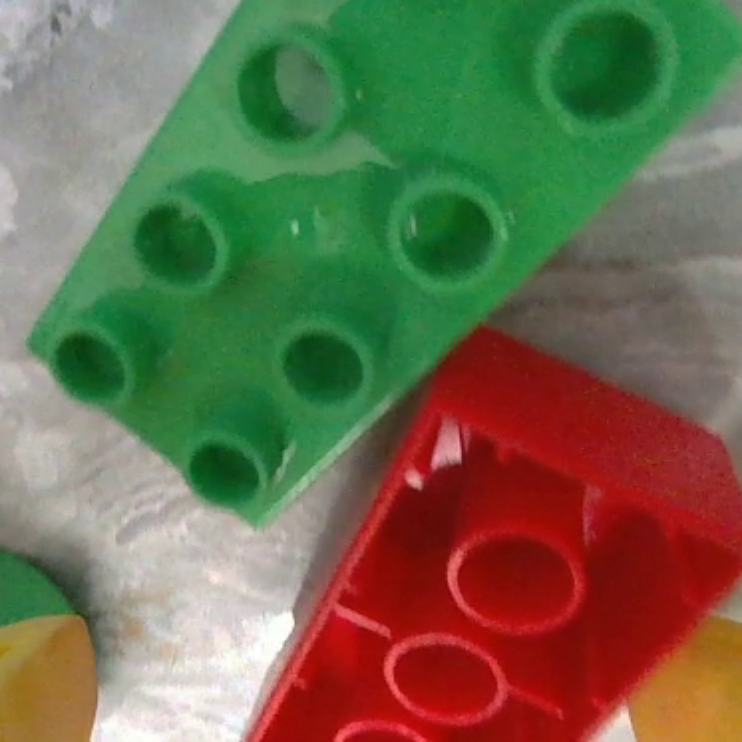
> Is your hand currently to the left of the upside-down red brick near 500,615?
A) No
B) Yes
B
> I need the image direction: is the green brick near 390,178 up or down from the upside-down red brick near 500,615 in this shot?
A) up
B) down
A
